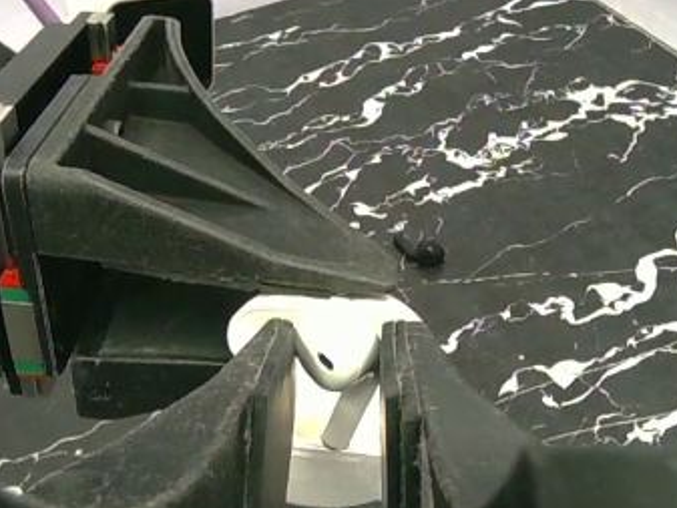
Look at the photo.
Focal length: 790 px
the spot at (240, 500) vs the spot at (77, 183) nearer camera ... spot at (240, 500)
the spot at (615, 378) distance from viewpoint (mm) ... 385
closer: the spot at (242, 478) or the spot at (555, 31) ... spot at (242, 478)
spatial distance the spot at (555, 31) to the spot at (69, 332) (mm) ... 519
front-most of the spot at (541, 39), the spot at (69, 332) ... spot at (69, 332)
